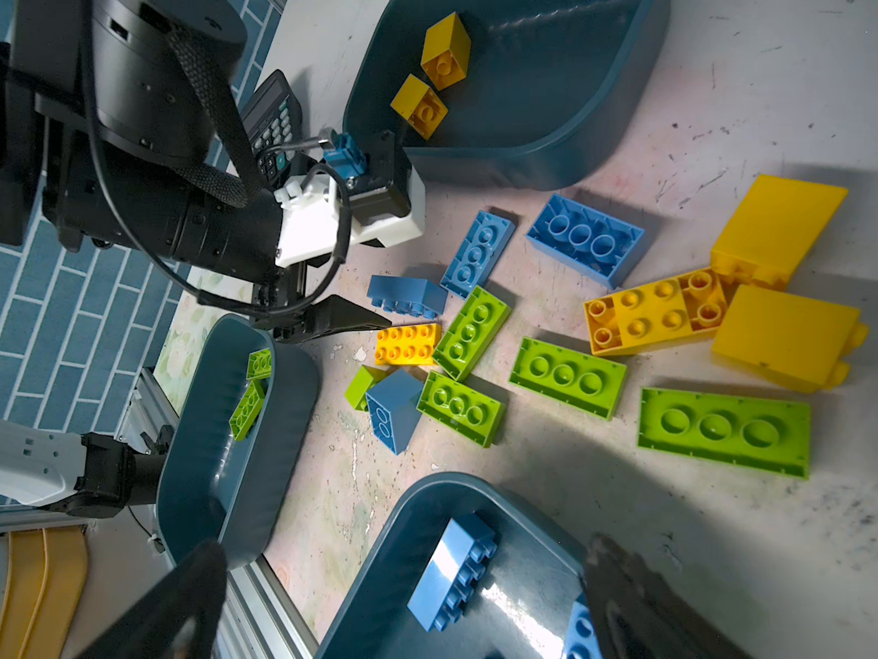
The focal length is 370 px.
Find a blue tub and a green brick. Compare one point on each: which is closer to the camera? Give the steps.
Blue tub: pixel (222, 484), depth ≈ 47.3 cm
Green brick: pixel (742, 431), depth ≈ 17.6 cm
Compare the depths: 17.6 < 47.3
Closer to the camera: green brick
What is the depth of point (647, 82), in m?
0.24
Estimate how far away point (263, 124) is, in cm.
56.8
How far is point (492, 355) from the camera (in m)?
0.28
